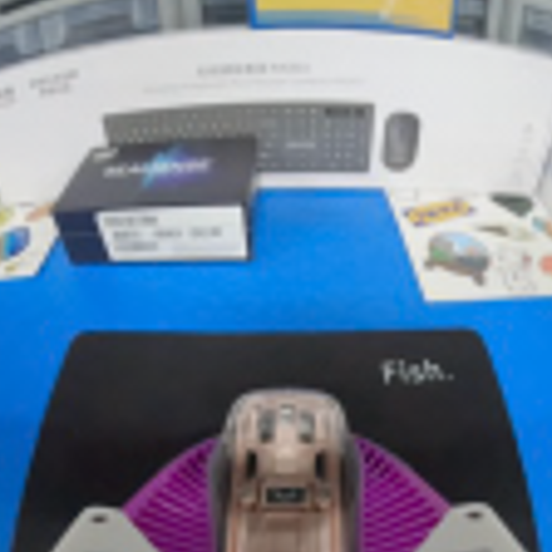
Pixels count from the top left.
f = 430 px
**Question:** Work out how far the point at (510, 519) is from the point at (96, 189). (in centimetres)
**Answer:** 33.4 centimetres

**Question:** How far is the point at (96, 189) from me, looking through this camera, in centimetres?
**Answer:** 29.3 centimetres

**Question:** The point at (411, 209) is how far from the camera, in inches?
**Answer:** 13.7 inches

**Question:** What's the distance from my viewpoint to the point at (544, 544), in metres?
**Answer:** 0.150 metres

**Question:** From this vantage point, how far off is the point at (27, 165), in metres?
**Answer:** 0.353 metres

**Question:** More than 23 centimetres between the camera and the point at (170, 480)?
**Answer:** no

